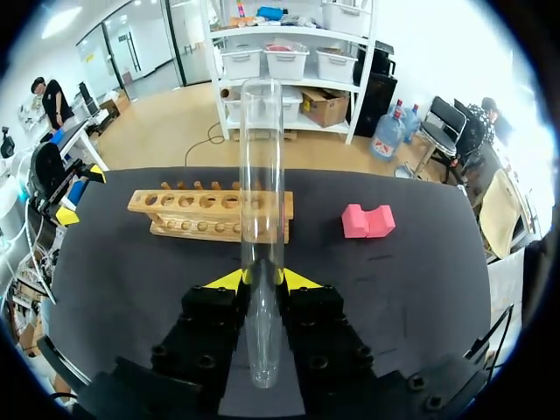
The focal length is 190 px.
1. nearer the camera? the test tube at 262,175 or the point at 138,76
the test tube at 262,175
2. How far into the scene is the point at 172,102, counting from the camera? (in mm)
2311 mm
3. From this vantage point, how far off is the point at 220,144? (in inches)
64.0 in
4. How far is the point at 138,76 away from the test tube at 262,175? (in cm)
472.6 cm
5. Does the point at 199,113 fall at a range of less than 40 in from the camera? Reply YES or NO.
NO
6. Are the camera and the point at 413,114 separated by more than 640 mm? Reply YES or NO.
YES
